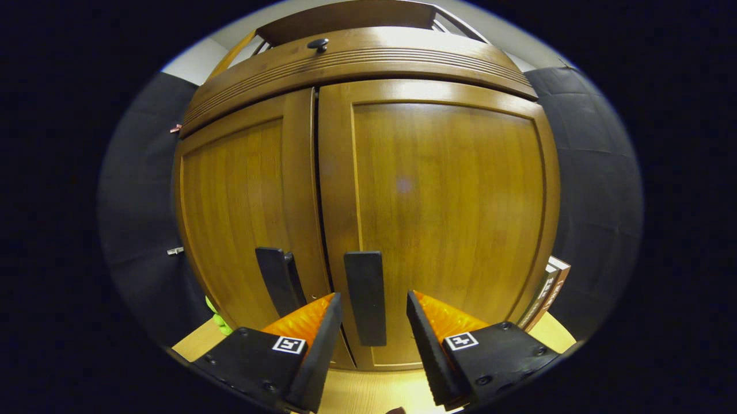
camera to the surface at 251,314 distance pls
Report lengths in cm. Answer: 20.0
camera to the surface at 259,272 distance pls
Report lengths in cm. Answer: 17.7
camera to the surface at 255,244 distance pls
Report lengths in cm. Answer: 17.0
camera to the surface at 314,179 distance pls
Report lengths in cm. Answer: 15.6
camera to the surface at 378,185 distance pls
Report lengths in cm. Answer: 15.5
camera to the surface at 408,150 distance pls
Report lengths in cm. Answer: 14.8
